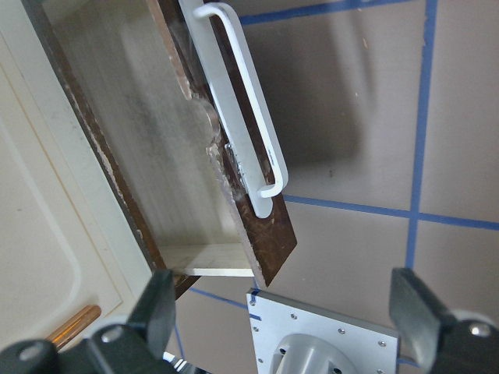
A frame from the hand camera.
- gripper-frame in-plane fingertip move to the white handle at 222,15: Left: 3.9 cm, up: 13.8 cm.
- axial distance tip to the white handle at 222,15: 13.6 cm.
